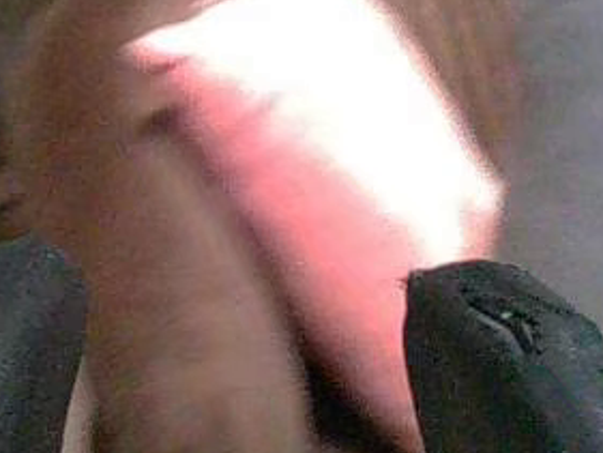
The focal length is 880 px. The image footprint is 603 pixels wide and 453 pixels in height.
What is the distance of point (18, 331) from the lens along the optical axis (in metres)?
0.072

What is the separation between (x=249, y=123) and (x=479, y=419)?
0.470 m

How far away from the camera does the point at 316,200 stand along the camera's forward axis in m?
0.559

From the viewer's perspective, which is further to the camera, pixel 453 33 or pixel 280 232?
pixel 453 33

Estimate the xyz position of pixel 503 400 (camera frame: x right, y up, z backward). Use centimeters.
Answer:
(1.7, -1.5, -7.9)

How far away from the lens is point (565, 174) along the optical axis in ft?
1.383

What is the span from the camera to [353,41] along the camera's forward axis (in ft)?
2.015

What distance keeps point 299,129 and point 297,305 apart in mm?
118

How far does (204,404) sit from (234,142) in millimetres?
161

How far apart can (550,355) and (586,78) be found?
1.189 feet

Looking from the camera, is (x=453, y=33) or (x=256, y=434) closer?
(x=256, y=434)

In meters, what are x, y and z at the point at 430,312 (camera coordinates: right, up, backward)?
(0.013, -0.009, -0.092)

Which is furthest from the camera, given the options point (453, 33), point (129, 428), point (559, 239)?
point (453, 33)

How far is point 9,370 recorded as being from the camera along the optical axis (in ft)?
0.224

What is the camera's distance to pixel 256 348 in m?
0.561

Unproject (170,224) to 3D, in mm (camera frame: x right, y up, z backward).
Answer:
(-83, 1, -548)

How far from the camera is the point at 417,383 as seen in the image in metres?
0.101

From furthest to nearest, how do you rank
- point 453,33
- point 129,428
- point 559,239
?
point 453,33 → point 129,428 → point 559,239

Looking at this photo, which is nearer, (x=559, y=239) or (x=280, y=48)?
(x=559, y=239)

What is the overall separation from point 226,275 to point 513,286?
18.76 inches

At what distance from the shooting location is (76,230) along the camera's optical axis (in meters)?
0.536

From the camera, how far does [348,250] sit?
1.855 ft

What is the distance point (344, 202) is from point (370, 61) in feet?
0.374
